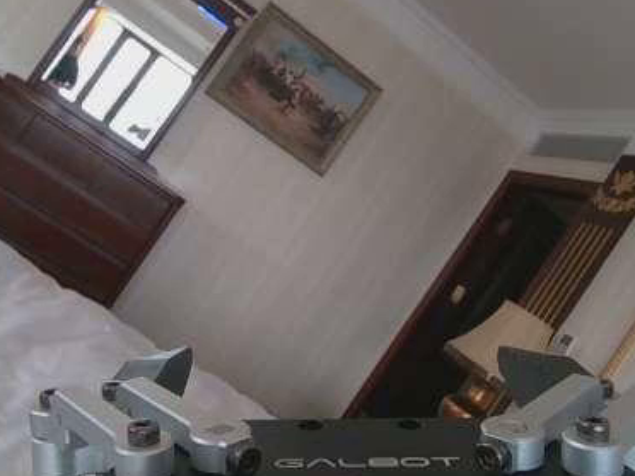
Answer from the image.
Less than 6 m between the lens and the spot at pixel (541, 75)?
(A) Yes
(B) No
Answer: A
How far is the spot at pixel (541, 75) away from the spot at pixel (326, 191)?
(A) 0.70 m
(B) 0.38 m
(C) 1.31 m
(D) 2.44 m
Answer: C
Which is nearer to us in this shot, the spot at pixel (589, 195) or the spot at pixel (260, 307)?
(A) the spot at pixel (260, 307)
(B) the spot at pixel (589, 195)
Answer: B
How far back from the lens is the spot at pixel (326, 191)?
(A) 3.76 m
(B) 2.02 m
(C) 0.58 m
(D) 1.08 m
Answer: A
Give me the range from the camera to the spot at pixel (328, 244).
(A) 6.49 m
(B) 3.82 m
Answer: B
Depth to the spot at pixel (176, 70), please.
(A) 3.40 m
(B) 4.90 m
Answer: A
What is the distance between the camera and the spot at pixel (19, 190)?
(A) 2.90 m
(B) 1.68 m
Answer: A
